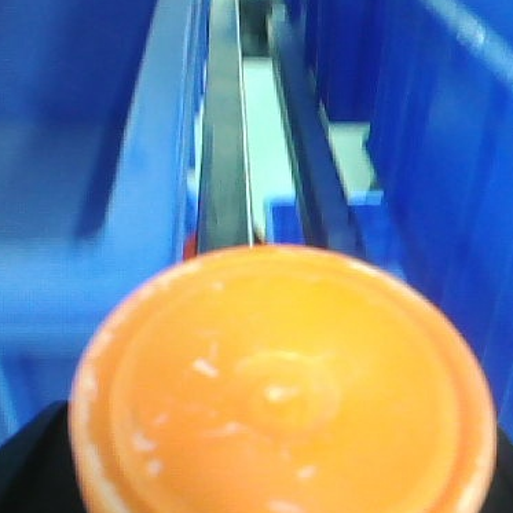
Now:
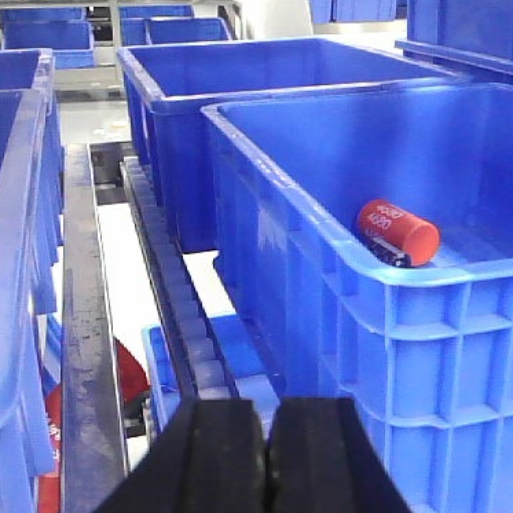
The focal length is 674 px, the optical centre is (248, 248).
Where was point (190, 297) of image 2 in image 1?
[333, 175]
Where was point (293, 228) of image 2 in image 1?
[494, 115]
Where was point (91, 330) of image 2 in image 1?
[229, 200]
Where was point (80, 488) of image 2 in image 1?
hidden
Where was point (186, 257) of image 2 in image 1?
[332, 128]
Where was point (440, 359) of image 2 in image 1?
out of view
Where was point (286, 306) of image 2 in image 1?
[463, 205]
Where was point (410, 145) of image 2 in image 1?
out of view
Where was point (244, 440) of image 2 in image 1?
on the gripper
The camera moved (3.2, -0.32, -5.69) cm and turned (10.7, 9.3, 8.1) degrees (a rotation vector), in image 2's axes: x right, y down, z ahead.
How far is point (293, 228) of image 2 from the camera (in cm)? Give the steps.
Same point in image 1: (494, 115)
Lens distortion: small
Without the rotation = (494, 115) rotated by (-10.7, -9.3, -8.1) degrees = (361, 222)
Parallax in x = 361 - 293 = 68 px
Pixels from centre = 361 - 248 = 113 px
Depth = (focal length * move right - pixels from centre * move ahead) / parallax = (674 * 3.2 - 113 * (-5.69)) / 68 = (2156.8 - (-642.97)) / 68 = 2799.77 / 68 = 41.2 cm
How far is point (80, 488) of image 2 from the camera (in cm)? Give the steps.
Same point in image 1: hidden, so can't triangulate
Depth: about 36.6 cm
